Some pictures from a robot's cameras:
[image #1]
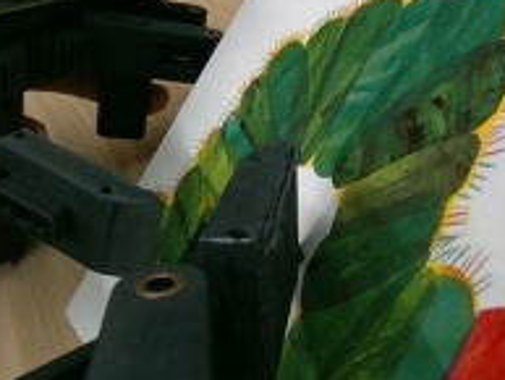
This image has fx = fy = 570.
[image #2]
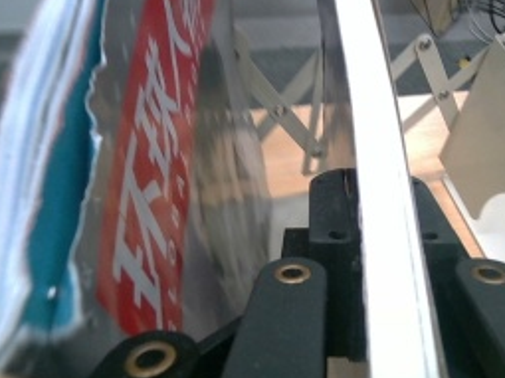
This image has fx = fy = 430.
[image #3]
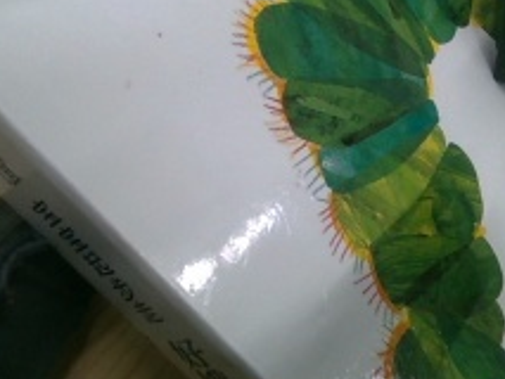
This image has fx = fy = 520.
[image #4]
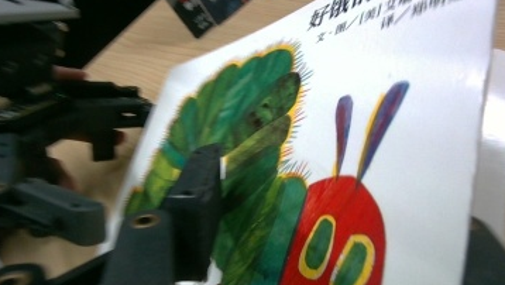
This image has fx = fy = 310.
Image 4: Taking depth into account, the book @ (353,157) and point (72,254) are 0.223 m apart.
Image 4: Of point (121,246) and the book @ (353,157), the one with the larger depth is the book @ (353,157).
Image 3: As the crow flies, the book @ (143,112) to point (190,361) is 0.035 m.
